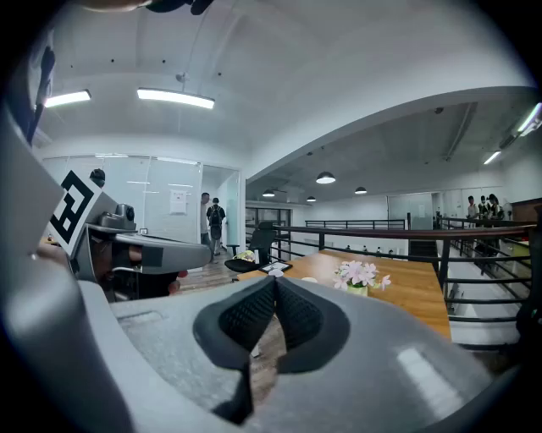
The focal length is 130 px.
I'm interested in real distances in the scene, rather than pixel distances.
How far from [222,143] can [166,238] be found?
98.11 inches

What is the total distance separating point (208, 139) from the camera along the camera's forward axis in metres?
2.59

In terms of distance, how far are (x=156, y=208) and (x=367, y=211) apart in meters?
7.36

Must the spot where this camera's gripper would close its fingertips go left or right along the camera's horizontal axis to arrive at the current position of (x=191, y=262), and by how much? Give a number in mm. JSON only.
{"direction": "left", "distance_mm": 80}

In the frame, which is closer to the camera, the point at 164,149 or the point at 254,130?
the point at 164,149

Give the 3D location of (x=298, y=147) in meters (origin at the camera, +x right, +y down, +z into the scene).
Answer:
(0.377, -1.009, 1.790)

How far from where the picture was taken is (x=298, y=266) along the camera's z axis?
897mm

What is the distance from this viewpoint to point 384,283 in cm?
38.3

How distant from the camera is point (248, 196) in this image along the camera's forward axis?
565.3cm

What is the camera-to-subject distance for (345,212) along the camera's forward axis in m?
5.98

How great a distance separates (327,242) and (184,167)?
712.2 cm

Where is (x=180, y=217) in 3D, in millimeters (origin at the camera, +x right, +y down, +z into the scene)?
(-1925, 75, 2318)

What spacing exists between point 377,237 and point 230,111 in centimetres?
319.4

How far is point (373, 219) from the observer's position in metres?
4.93

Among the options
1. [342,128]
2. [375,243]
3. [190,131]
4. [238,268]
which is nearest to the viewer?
[342,128]

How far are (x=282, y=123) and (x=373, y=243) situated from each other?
6.02 metres

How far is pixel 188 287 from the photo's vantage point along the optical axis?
69.89 inches

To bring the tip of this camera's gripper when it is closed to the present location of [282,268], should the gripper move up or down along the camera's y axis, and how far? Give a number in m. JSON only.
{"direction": "down", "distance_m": 0.331}

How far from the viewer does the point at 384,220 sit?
4541 millimetres

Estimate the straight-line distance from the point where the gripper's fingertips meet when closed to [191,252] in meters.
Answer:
0.08

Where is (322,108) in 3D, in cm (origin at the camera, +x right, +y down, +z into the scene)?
(66.6, -144.9, 139.7)

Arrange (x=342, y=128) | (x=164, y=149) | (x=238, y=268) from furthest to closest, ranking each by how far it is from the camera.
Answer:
(x=164, y=149), (x=238, y=268), (x=342, y=128)

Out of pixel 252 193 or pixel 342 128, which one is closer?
pixel 342 128

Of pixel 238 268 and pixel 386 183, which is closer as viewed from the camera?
pixel 238 268

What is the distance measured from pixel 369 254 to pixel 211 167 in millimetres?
3301

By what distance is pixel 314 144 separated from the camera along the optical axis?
1.64 meters

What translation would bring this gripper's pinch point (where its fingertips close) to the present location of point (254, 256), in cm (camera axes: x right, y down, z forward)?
(-31.0, 65.5, 194.6)
